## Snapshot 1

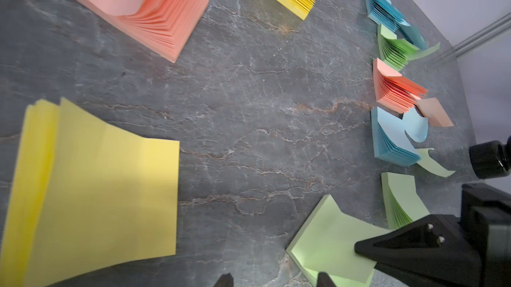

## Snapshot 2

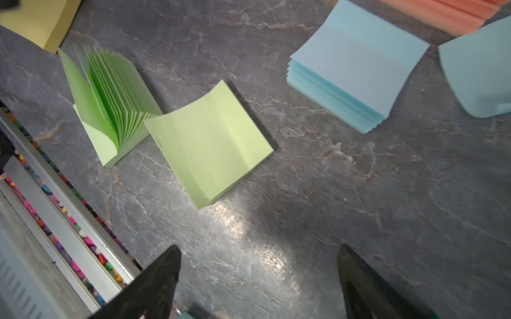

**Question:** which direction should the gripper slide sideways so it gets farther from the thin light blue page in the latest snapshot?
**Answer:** left

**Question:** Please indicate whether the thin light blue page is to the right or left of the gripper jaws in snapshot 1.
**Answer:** right

